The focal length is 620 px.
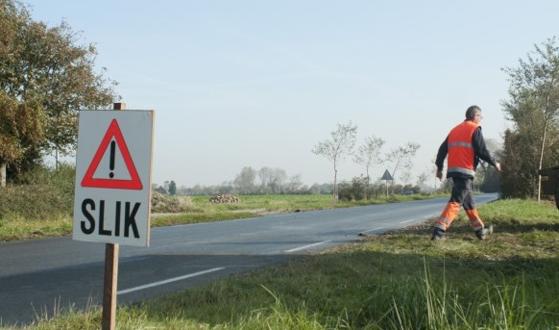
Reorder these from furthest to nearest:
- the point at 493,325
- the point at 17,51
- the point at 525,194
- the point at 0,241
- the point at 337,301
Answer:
the point at 525,194 → the point at 17,51 → the point at 0,241 → the point at 337,301 → the point at 493,325

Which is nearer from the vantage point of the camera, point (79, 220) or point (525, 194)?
point (79, 220)

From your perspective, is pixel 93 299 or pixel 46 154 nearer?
pixel 93 299

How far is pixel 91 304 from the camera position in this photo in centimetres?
604

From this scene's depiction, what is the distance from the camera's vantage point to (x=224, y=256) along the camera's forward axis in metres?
10.2

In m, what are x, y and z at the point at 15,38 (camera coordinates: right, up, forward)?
(-10.27, 4.90, 24.56)

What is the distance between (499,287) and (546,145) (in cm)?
2534

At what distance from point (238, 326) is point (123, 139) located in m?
1.56

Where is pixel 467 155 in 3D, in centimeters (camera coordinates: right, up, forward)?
(303, 15, 996)

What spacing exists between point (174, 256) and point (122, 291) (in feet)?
10.9

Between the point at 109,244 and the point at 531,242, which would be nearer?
the point at 109,244

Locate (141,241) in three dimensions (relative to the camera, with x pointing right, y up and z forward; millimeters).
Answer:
(-909, -508, 4118)

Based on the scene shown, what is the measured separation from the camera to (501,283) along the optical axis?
568 cm

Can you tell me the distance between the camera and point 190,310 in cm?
520

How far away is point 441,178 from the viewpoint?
10107 millimetres

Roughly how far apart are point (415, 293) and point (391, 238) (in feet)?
20.1

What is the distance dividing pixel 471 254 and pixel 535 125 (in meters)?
22.0

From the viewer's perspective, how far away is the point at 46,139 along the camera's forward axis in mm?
24423

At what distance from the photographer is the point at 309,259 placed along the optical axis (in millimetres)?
8419

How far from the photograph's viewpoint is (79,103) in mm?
25550

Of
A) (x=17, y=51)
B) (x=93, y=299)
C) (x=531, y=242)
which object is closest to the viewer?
(x=93, y=299)

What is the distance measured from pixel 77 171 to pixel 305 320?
1.93m

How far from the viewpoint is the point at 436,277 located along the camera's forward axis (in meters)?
5.92
